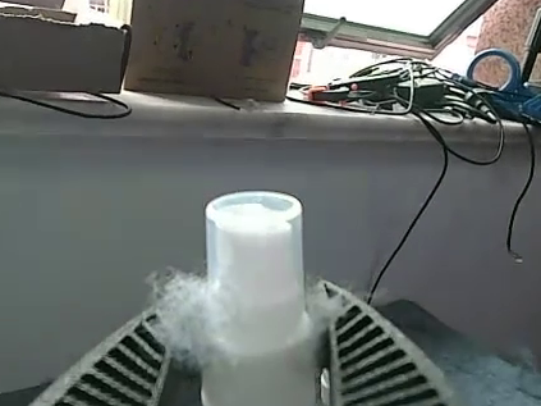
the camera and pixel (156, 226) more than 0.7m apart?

no

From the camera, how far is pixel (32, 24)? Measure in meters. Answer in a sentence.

The estimated depth of pixel (32, 24) from the camera is 0.389m.

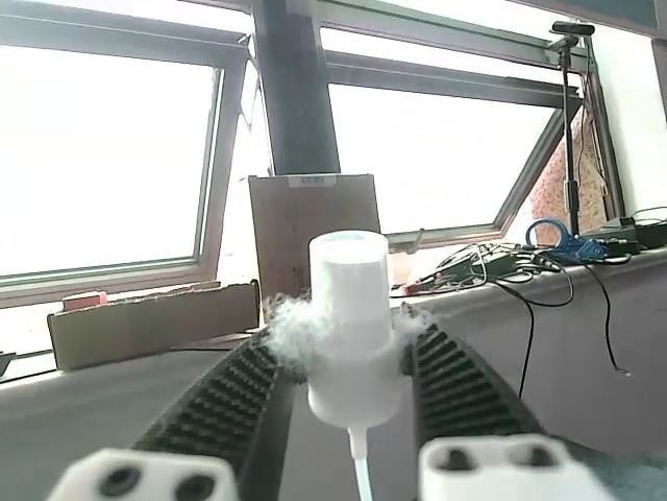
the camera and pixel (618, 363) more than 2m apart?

no

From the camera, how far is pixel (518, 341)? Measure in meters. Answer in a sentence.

The estimated depth of pixel (518, 341) from the camera is 0.755m.

